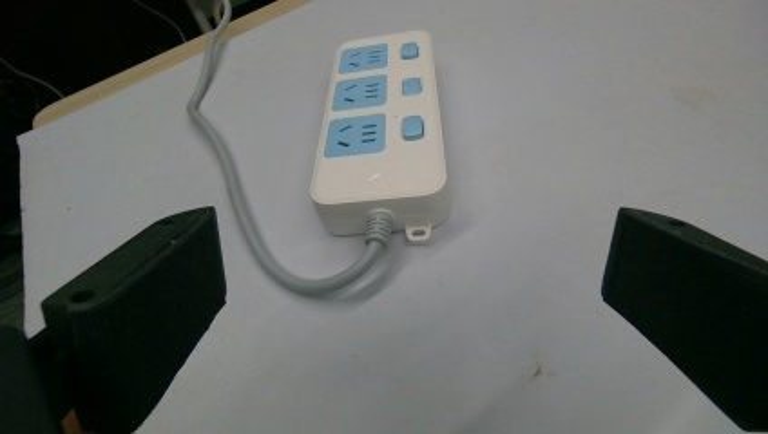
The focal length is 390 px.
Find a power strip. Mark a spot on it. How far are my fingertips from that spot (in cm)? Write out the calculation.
Where the fingertips would meet: at (419, 224), depth ≈ 11.2 cm
Power strip: at (379, 160), depth ≈ 20.8 cm
Forward = object depth - fingertip depth = 20.8 - 11.2 = 9.6 cm
Right of the fingertips ≈ -1.2 cm
Down from the fingertips ≈ -3.2 cm
Total distance = √(forward² + right² + down²) = √(9.6² + (-1.2)² + (-3.2)²) = 10.2 cm
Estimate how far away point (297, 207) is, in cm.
23.7
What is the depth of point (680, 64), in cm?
26.0
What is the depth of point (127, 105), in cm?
35.1
